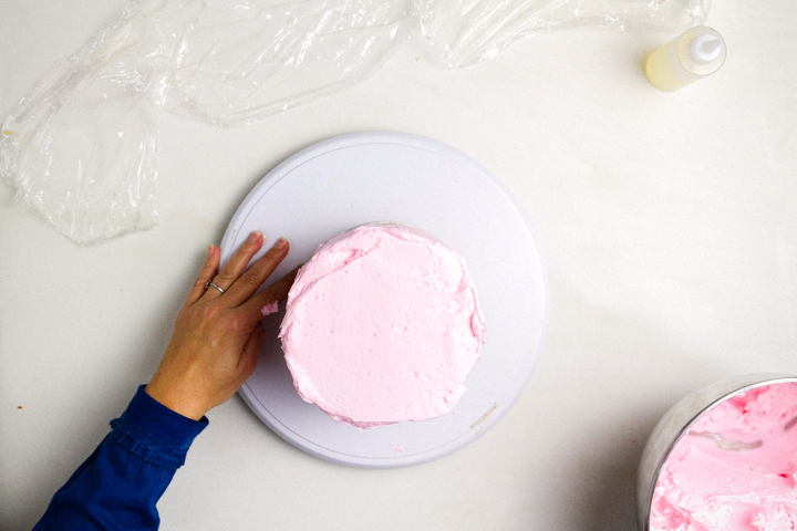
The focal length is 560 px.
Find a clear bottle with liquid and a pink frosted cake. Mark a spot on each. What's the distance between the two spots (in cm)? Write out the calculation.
Clear bottle with liquid: pixel (686, 59), depth ~ 56.1 cm
Pink frosted cake: pixel (382, 328), depth ~ 45.7 cm
Gap in the image plane ~ 39.8 cm
Depth gap = 56.1 - 45.7 = 10.4 cm
Total distance = sqrt(gap in the image plane**2 + depth gap**2) = sqrt(39.8**2 + 10.4**2) = 41.1 cm
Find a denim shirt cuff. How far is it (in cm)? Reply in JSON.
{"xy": [155, 431], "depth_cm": 50.9}
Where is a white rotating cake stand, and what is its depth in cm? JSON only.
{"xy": [434, 209], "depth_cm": 55.9}
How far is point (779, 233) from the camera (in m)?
0.62
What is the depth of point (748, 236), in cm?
61.7
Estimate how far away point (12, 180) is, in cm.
57.8
